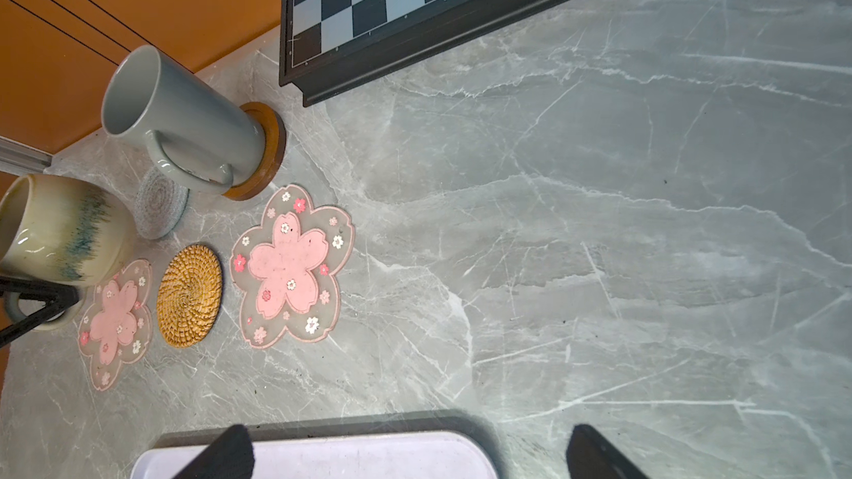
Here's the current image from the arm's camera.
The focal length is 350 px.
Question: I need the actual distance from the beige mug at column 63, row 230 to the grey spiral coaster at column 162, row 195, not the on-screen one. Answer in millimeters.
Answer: I'd say 149 millimeters.

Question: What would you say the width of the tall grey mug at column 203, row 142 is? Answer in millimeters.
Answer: 86 millimeters wide.

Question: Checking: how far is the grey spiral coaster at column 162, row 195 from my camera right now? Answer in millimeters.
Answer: About 440 millimeters.

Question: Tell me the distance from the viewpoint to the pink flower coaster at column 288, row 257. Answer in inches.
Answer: Somewhere near 13.5 inches.

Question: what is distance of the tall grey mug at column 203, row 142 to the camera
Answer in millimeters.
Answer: Maybe 319 millimeters.

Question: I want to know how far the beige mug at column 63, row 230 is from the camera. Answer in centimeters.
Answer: Close to 30.0 centimeters.

